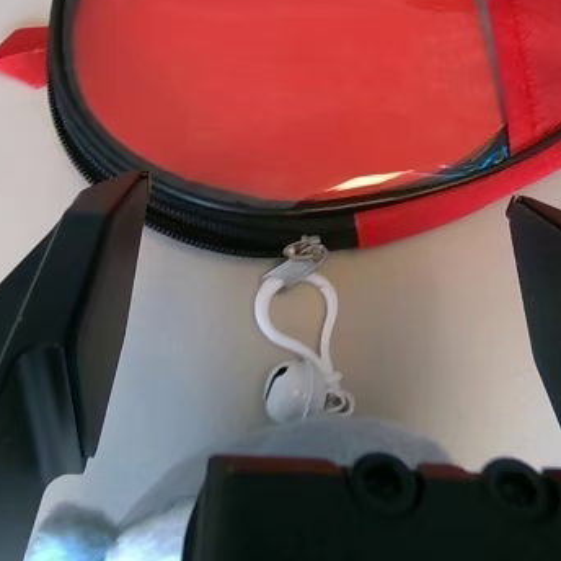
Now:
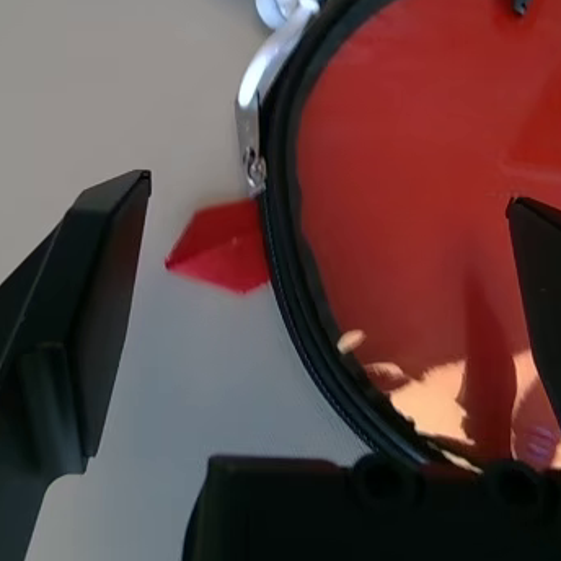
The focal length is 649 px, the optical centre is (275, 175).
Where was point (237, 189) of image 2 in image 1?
[28, 21]
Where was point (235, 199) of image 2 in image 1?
[26, 28]
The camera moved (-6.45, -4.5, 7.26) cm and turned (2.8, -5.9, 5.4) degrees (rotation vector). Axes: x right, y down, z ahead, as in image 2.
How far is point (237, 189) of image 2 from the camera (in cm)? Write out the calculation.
Match in image 1: (28, 21)
Lens distortion: small
With the camera's turn undone = (28, 21) rotated by (-2.8, 5.9, -5.4) degrees = (93, 78)
Shift in x = 93 - 237 = -144 px
Pixels from centre = 93 - 275 = -182 px
Depth = (focal length * move right - pixels from centre * move ahead) / shift = (649 * (-6.45) - (-182) * 7.26) / (-144) = (-4186.05 - (-1321.32)) / (-144) = -2864.73 / (-144) = 19.9 cm
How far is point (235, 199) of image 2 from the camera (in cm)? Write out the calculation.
Match in image 1: (26, 28)
Lens distortion: small
With the camera's turn undone = (26, 28) rotated by (-2.8, 5.9, -5.4) degrees = (91, 85)
Shift in x = 91 - 235 = -144 px
Pixels from centre = 91 - 275 = -184 px
Depth = (focal length * move right - pixels from centre * move ahead) / shift = (649 * (-6.45) - (-184) * 7.26) / (-144) = (-4186.05 - (-1335.84)) / (-144) = -2850.21 / (-144) = 19.8 cm
